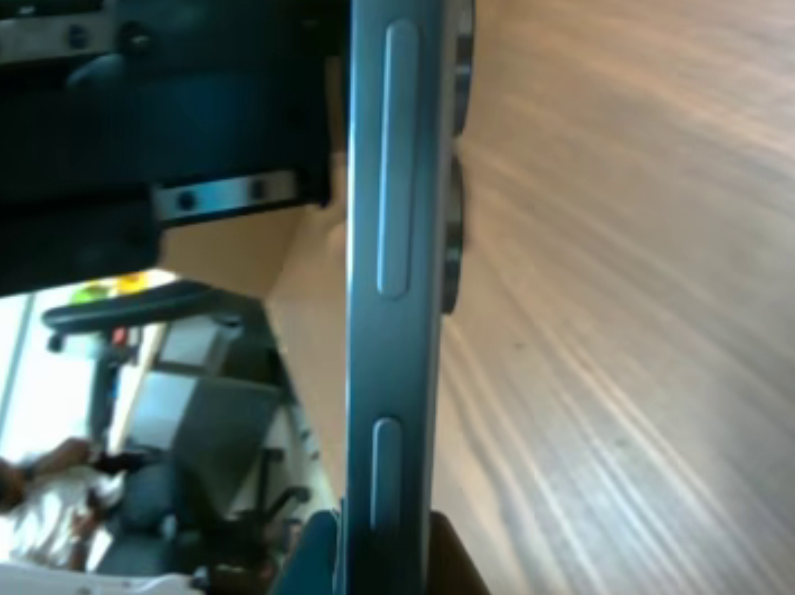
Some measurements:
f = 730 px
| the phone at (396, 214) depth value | 6.0 cm |
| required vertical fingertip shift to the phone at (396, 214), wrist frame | 5.1 cm up |
